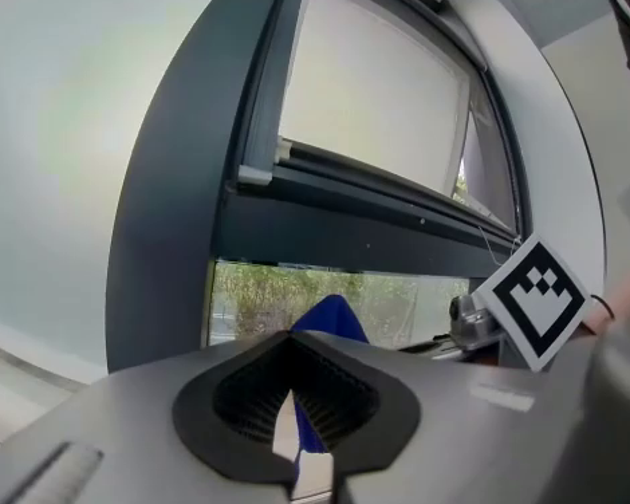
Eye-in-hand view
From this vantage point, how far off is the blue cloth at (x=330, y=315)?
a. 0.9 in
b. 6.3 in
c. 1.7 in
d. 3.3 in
b.

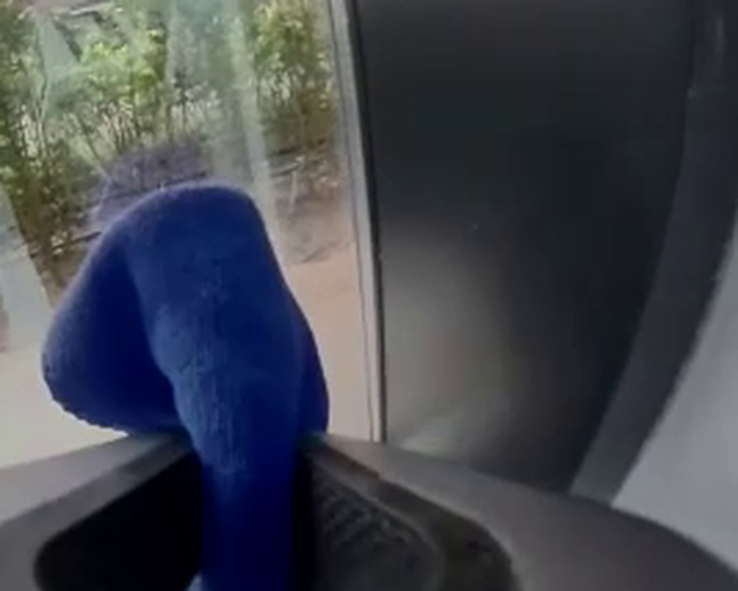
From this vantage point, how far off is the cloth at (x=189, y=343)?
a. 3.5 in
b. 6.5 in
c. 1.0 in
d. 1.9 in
a.

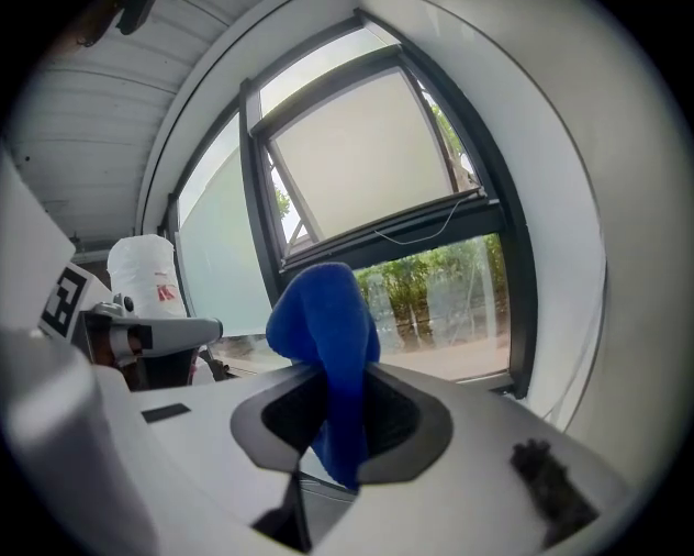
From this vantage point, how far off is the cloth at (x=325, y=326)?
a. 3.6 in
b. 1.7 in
a.

